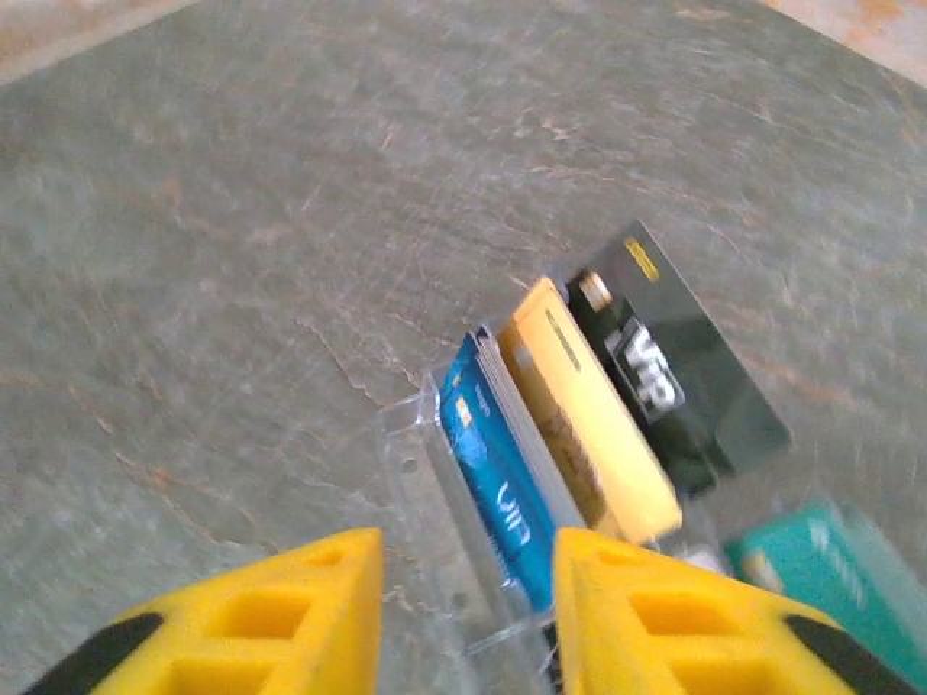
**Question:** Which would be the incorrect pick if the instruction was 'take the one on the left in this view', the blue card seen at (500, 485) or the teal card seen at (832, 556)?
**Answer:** The teal card.

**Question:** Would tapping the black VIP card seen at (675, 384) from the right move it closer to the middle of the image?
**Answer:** Yes.

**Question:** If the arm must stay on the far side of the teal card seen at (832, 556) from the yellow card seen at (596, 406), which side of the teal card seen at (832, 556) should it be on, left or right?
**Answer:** Right.

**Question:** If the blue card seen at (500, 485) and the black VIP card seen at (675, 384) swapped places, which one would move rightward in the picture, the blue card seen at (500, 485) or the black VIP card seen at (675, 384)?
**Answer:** The blue card.

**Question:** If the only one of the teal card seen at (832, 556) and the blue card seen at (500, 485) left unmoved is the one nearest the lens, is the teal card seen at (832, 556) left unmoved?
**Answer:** Yes.

